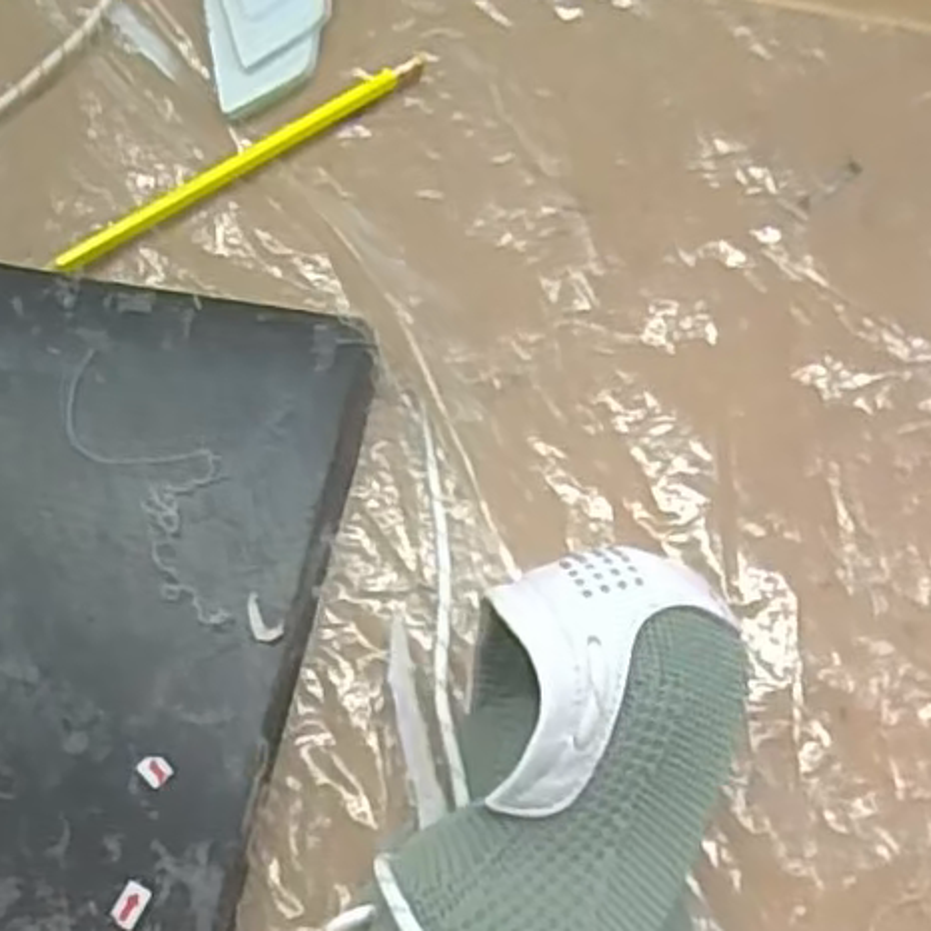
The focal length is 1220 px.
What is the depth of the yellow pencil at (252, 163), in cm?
45.2
